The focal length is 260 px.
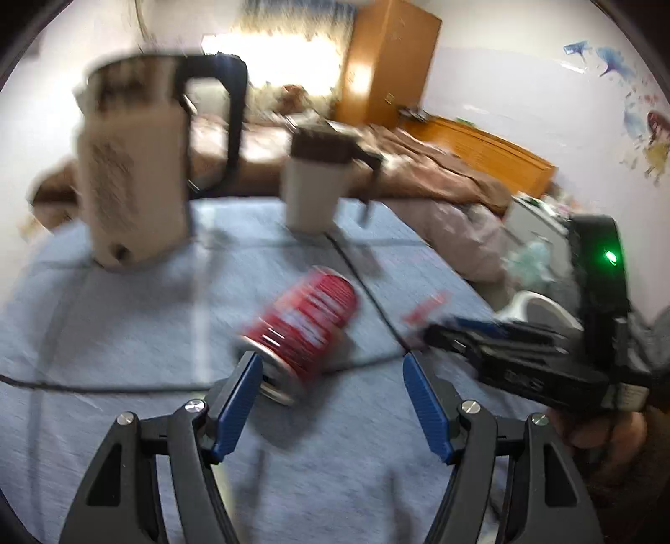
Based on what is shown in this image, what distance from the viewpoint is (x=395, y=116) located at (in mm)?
1889

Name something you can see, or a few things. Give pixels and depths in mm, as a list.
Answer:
- red can (306, 331): 147 mm

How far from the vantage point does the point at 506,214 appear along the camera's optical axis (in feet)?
3.321

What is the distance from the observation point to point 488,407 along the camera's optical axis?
17.0 centimetres

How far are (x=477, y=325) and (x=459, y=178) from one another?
1123 millimetres

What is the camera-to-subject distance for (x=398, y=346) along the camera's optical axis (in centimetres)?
20.6

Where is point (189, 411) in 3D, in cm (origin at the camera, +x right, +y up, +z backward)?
(-4.8, -4.1, -6.9)

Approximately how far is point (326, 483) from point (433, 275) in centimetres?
25.9

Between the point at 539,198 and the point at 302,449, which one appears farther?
the point at 539,198

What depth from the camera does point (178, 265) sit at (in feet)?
0.746

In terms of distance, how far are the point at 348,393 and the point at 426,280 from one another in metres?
0.178

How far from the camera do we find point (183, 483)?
0.042m

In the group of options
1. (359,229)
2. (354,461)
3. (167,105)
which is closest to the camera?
(354,461)

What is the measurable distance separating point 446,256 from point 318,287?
873 millimetres

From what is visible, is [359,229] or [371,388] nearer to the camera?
[371,388]

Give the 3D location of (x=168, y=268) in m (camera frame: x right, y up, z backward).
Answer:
(-0.164, 0.019, -0.222)

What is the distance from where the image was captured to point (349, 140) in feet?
0.837

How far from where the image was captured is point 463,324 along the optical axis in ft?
0.638
